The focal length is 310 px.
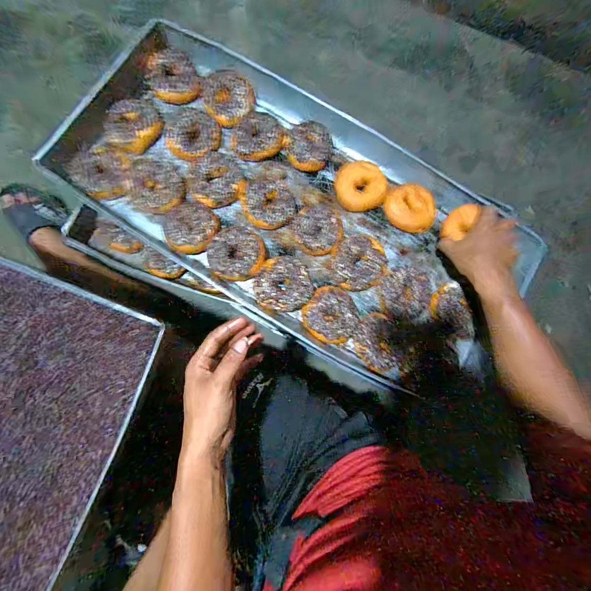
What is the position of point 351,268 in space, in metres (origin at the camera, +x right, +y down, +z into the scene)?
(0.098, -0.048, 0.554)

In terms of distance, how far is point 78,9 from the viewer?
3.262 feet

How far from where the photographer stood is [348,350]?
573mm

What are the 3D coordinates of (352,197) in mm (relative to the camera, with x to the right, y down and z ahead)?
(108, -185, 593)

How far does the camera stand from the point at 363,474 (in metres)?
0.436

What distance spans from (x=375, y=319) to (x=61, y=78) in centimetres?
120.6

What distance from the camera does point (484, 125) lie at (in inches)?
36.56

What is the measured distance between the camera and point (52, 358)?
0.428 metres

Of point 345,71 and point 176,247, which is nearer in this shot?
point 176,247

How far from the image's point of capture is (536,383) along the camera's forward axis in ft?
1.276

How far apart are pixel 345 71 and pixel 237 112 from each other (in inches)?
28.17

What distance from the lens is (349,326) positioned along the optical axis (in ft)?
1.766

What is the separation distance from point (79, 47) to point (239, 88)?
81.1 cm

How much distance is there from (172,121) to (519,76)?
0.860m

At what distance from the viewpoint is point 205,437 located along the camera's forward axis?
1.072 ft

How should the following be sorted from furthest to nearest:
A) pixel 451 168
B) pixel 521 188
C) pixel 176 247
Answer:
pixel 451 168, pixel 521 188, pixel 176 247

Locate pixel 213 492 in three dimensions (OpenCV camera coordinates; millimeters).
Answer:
(-86, 206, 328)

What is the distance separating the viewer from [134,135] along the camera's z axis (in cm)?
57.7

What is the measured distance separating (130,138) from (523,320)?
70.2 cm

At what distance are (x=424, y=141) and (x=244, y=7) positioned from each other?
29.20 inches

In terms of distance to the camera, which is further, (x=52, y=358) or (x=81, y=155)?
(x=81, y=155)

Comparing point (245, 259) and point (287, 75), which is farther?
point (287, 75)

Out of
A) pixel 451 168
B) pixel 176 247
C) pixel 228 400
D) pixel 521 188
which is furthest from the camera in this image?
pixel 451 168
